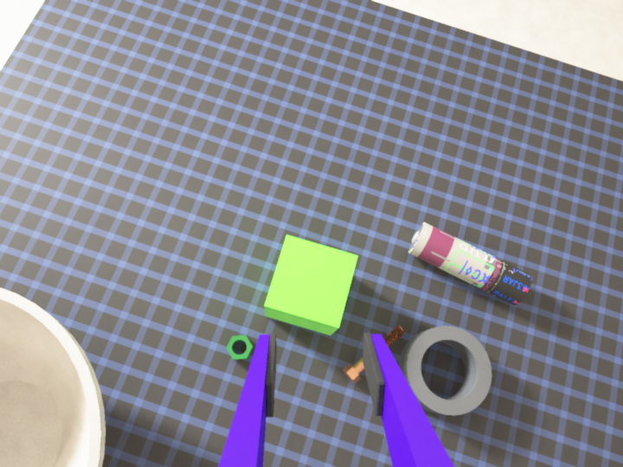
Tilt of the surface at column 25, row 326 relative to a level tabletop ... 63 degrees
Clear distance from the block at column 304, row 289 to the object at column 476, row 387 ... 4 centimeters
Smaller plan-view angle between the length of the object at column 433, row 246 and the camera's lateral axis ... 27 degrees
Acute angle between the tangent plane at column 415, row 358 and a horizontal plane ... 0 degrees
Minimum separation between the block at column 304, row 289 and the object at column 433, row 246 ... 4 centimeters
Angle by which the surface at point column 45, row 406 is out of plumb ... 90 degrees
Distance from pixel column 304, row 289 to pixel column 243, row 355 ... 6 centimeters
